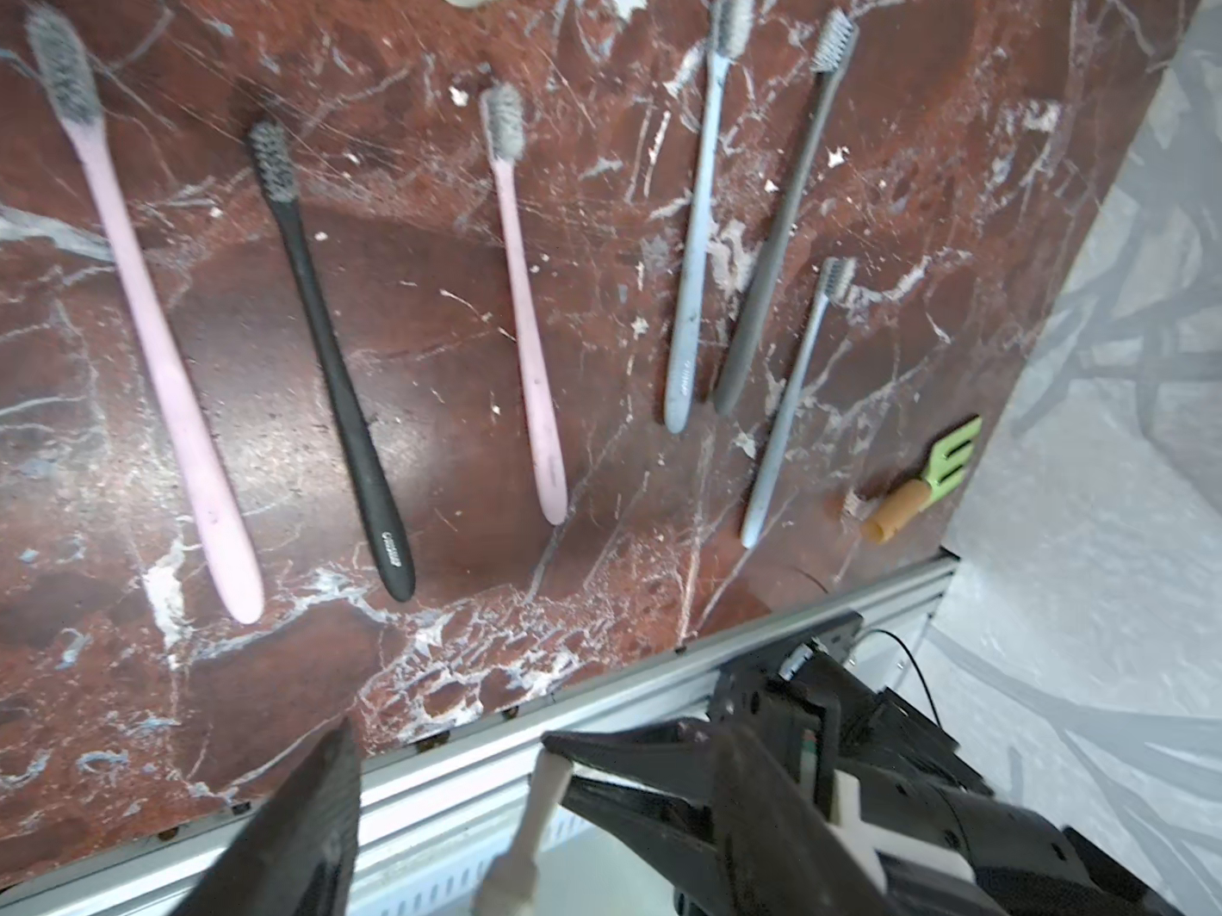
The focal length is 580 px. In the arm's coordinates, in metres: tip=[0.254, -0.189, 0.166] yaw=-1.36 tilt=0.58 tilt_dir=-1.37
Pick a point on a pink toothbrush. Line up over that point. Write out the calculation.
Pink toothbrush: pixel (58, 50)
Where the gripper would land: (301, 405)
Error right in the picture ~ -0.040 m
Error up in the picture ~ 0.102 m
Picture right, in the arm's axes = (cos(yaw), sin(yaw)) = (cos(-1.36), sin(-1.36)) = (0.209, -0.978)
Picture up, in the arm's axes = (-sin(yaw), cos(yaw)) = (0.978, 0.209)
Move = error right * picture right + error up * picture up = -0.040 * (0.209, -0.978) + 0.102 * (0.978, 0.209) = (0.091, 0.060) m
Target = tip + move = (0.254, -0.189) + (0.091, 0.060) = (0.345, -0.129) m
Length of the move = sqrt(0.091**2 + 0.060**2) = 0.109 m
Lined up already (within 0.02 m)? 0.109 >= 0.02, so no
